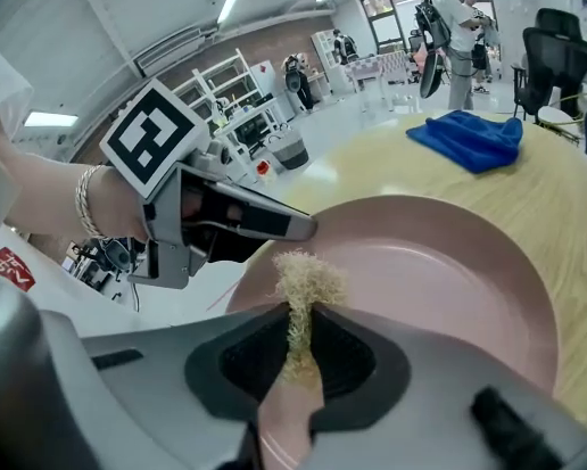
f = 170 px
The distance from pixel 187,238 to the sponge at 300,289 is four inches.
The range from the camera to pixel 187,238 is five inches.
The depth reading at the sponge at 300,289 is four inches.
